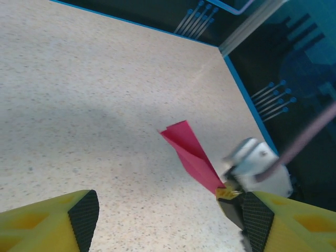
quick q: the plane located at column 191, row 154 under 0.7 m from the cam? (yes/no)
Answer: Yes
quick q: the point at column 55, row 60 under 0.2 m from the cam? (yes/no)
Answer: No
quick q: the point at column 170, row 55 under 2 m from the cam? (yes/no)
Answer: Yes
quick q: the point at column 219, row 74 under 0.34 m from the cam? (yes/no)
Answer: No
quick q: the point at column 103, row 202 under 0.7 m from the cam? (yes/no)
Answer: Yes
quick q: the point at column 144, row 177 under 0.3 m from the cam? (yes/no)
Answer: No
